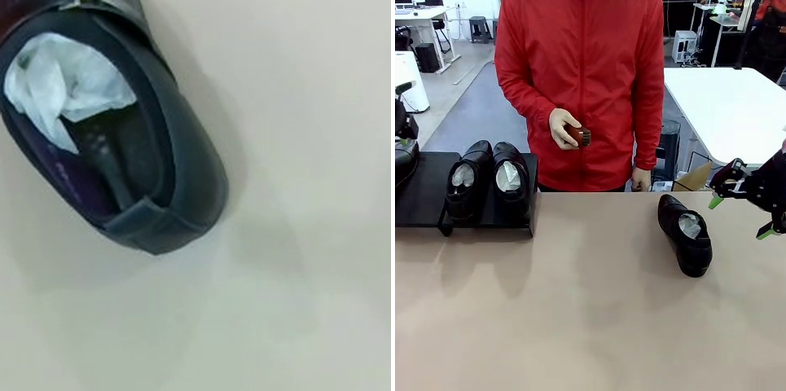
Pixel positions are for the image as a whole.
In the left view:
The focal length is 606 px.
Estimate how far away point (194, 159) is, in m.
0.292
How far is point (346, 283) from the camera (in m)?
0.331
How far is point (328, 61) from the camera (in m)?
0.314
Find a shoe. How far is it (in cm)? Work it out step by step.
Location: (90, 111)
Edge pixels: (0, 106), (149, 31)
Apparent span = sqrt((149 - 0)**2 + (106 - 31)**2) = 167 px
True span ~ 8.6 cm
Distance from the camera = focal length * true span / apparent span = 606 * 8.6 / 167 = 31.2 cm
